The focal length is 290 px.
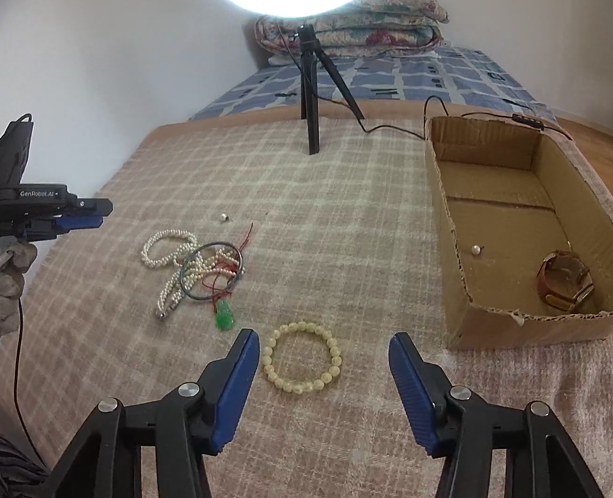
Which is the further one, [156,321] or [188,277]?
[188,277]

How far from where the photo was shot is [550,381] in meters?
0.14

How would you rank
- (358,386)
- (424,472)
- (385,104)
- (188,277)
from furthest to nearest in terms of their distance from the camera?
(385,104)
(188,277)
(358,386)
(424,472)

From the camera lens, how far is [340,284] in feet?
0.80

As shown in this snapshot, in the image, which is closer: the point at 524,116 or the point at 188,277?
the point at 188,277

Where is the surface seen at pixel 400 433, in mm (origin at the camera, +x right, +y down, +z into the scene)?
(60, 120, 153)

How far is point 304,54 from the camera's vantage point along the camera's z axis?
0.36 m

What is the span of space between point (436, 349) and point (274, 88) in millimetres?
839

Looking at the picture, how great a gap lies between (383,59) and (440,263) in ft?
3.15

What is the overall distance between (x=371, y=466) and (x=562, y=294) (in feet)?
0.67

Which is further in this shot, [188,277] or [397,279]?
[188,277]

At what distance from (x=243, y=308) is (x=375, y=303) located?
0.11 m

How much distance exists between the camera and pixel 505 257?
0.705 ft

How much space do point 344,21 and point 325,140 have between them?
2.675ft

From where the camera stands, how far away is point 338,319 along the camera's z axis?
0.728 feet

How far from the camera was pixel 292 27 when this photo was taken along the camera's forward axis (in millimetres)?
887

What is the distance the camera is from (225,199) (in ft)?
1.21

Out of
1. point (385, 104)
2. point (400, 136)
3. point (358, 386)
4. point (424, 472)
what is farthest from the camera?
point (385, 104)

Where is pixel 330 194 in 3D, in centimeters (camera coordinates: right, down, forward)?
(2.7, -6.3, 32.8)

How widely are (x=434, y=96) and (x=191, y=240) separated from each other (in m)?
0.55

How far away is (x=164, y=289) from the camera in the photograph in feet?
0.91

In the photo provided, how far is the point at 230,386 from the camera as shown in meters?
0.08

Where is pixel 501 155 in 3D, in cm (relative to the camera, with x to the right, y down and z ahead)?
(24.6, -12.3, 29.3)
